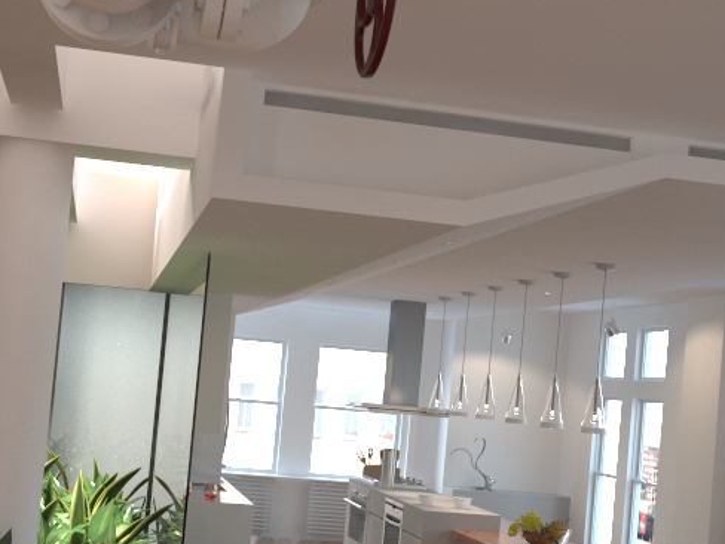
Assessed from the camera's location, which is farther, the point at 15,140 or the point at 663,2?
the point at 15,140

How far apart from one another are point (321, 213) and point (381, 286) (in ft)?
19.9

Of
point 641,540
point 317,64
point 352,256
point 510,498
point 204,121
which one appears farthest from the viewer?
point 510,498

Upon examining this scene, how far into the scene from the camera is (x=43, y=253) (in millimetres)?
5434

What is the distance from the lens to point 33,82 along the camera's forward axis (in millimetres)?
4970

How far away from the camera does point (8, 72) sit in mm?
4831

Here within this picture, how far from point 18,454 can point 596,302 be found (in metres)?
8.11

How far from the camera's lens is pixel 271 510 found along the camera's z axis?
558 inches

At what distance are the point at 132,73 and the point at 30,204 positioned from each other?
69cm

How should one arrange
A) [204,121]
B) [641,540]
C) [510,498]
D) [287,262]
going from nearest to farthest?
[204,121] → [287,262] → [641,540] → [510,498]

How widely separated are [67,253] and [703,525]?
5485 millimetres

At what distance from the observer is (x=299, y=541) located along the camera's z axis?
14079 mm

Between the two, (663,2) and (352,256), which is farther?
(352,256)

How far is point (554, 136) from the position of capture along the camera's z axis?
16.0 feet

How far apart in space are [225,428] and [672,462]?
13.1ft

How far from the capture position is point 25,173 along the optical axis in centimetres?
543

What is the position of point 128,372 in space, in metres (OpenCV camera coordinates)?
(-1.73, 0.74, 9.73)

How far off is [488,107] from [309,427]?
10033 millimetres

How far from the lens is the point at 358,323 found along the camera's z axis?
14.6 m

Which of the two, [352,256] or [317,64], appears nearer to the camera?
[317,64]

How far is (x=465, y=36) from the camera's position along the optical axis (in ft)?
12.5

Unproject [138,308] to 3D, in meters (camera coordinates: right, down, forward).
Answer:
(-1.66, 0.27, 9.78)

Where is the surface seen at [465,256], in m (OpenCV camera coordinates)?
(0.62, -0.09, 7.92)
